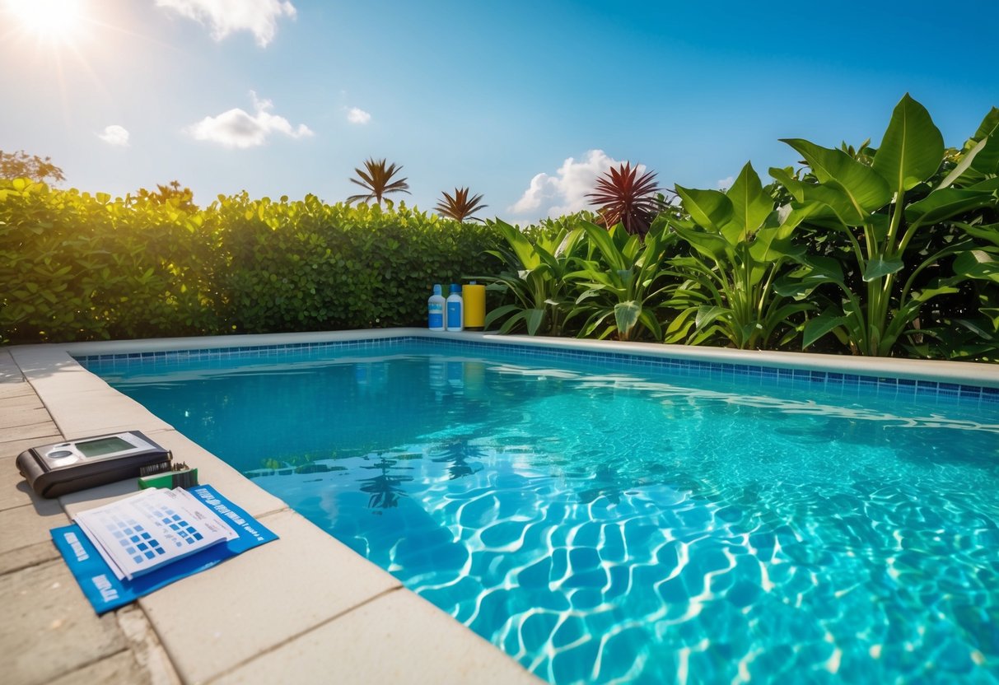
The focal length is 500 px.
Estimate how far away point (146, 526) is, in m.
1.085
